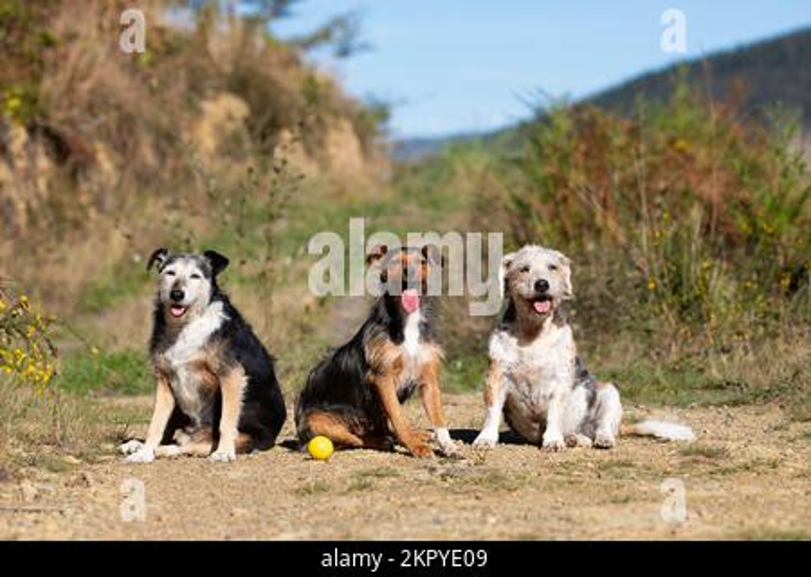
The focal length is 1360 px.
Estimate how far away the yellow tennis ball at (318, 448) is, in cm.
846.9
